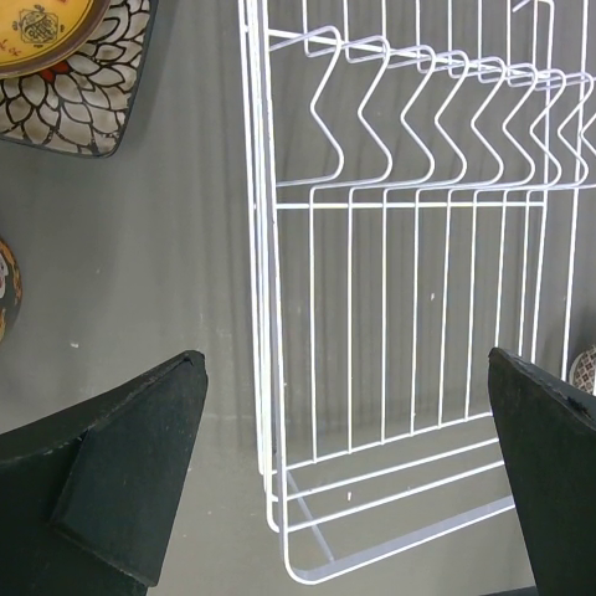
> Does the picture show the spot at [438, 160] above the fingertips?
Yes.
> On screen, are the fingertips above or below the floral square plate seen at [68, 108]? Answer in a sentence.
The fingertips appear below the floral square plate seen at [68, 108] in the photo.
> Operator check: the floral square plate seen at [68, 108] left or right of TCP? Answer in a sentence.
To line up with the floral square plate seen at [68, 108], the gripper must shift left.
